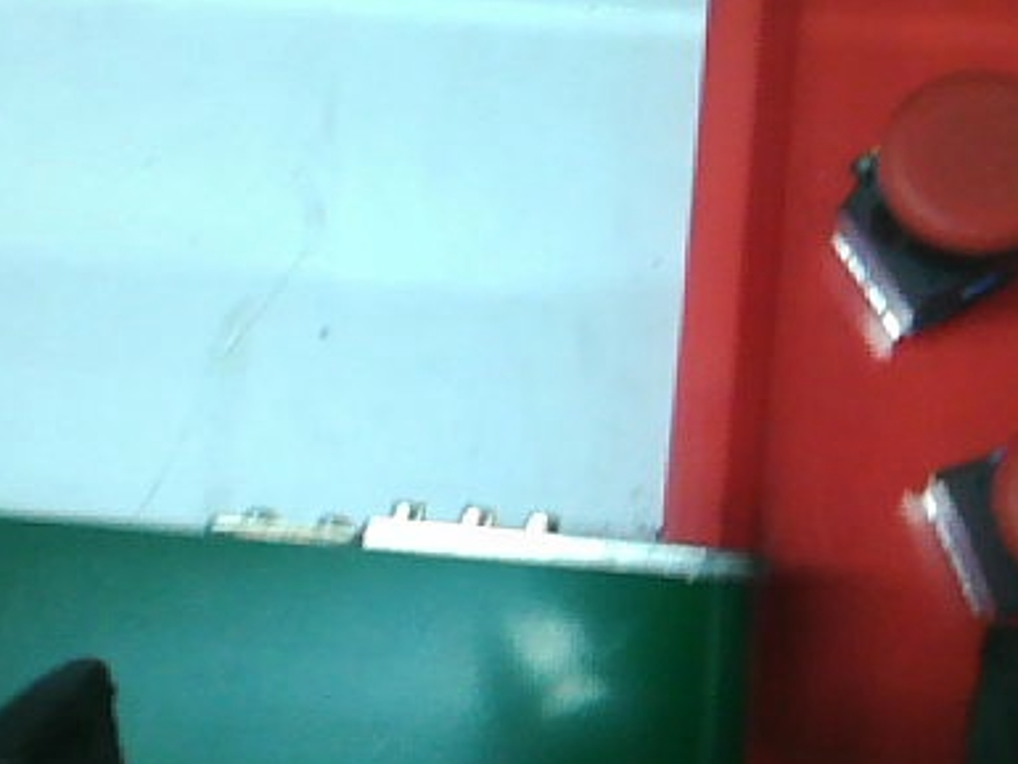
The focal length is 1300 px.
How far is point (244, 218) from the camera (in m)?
0.350
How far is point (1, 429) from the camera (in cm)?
34.3
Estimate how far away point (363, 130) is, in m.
0.352
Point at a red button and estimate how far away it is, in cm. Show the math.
Location: (979, 149)
Endpoints: (978, 72), (978, 252)
Apparent size = 252 - 72 = 180 px
Physical size: about 3.6 cm
Distance from the camera = focal length * physical size / apparent size = 1300 * 3.6 / 180 = 26.0 cm
